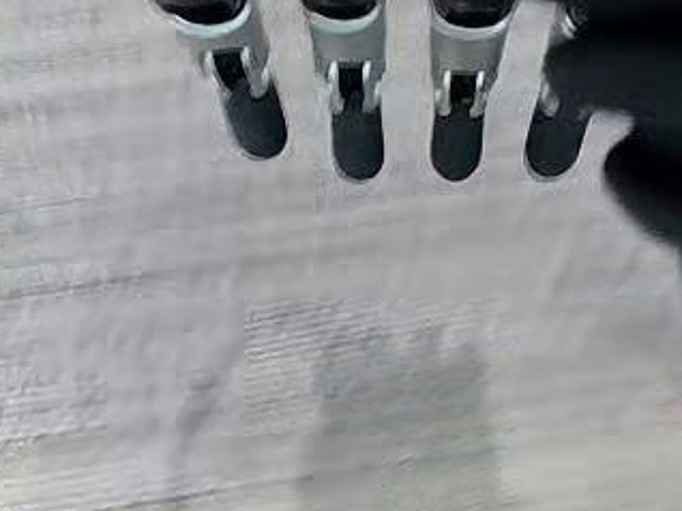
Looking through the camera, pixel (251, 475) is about 0.361m away.
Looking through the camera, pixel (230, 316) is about 0.410m away.
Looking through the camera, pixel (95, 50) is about 0.527m away.
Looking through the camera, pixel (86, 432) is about 0.380m away.
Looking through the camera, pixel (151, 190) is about 0.460m away.
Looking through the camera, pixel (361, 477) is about 0.355m away.
